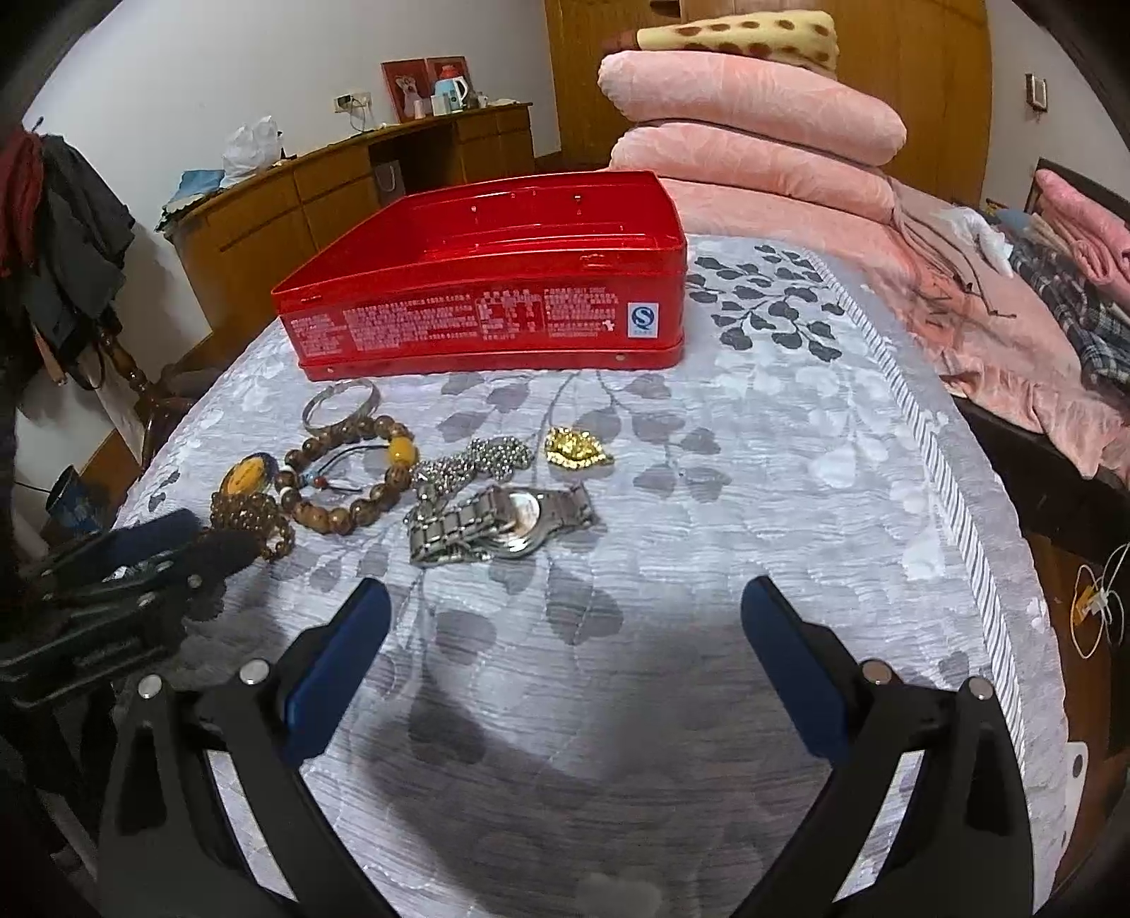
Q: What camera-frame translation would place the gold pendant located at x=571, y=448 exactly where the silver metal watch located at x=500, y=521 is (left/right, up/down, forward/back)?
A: Left 2.5 centimeters / down 2.7 centimeters / back 3.3 centimeters
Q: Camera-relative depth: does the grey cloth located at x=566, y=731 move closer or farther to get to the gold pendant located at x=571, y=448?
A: Farther
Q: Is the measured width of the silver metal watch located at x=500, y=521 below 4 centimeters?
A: Yes
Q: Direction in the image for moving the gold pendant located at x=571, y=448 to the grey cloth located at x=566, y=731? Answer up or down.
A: Down
